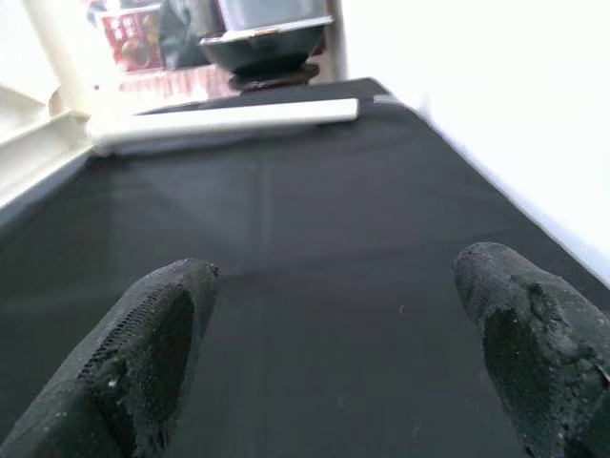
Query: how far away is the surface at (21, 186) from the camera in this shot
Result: About 16.4 inches from the camera.
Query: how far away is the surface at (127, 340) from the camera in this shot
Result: About 2.5 inches from the camera.
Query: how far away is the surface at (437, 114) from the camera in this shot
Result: About 20.9 inches from the camera.
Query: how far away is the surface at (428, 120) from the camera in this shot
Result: About 22.3 inches from the camera.
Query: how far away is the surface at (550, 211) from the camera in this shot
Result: About 12.7 inches from the camera.
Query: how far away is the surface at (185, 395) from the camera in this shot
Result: About 3.2 inches from the camera.
